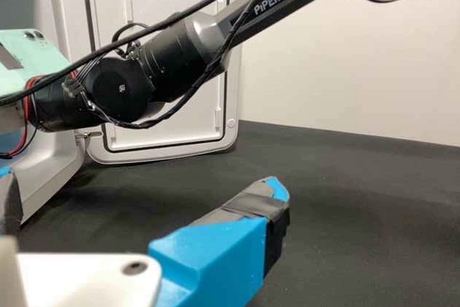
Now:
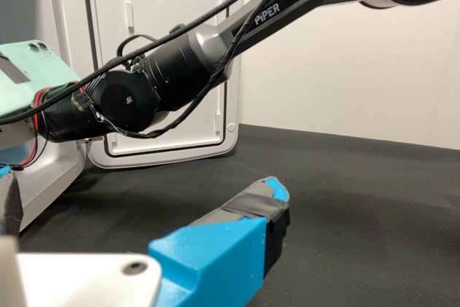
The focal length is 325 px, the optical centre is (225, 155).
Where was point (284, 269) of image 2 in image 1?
[284, 265]
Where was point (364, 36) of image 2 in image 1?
[365, 31]
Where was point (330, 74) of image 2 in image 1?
[331, 70]
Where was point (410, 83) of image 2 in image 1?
[411, 79]
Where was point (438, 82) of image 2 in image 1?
[439, 78]
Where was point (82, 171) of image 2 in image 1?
[81, 166]
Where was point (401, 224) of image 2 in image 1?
[402, 220]
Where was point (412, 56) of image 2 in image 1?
[414, 52]
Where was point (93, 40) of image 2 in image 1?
[92, 34]
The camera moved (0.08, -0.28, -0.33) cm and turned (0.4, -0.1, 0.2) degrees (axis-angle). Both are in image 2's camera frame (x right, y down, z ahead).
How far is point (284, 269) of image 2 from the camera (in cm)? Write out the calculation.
Match in image 1: (284, 265)
Lens distortion: small
With the camera's turn undone = (284, 265) rotated by (-0.4, 0.1, -0.2) degrees = (285, 267)
Shift in y = 267 - 269 = -2 px, too small to triangulate
Estimated depth ~ 35.4 cm
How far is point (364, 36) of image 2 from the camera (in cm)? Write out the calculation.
Match in image 1: (365, 31)
Lens distortion: small
With the camera's turn undone = (365, 31) rotated by (-0.4, 0.1, -0.2) degrees = (365, 33)
Shift in y = 33 - 36 = -3 px, too small to triangulate
Estimated depth ~ 68.3 cm
